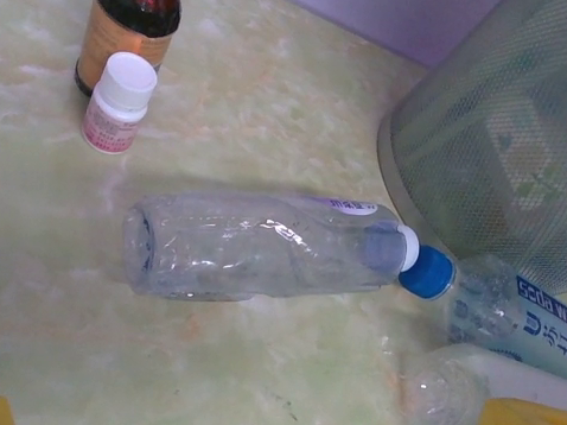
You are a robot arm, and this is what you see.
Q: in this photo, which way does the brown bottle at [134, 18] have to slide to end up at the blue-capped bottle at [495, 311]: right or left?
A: Right
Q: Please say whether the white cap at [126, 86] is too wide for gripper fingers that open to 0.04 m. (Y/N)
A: N
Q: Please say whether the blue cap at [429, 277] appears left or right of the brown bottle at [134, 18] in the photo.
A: Right
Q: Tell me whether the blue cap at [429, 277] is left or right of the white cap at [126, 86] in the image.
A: Right
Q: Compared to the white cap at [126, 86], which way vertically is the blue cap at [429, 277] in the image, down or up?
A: Down
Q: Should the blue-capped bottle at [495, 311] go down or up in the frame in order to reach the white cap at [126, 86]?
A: Up
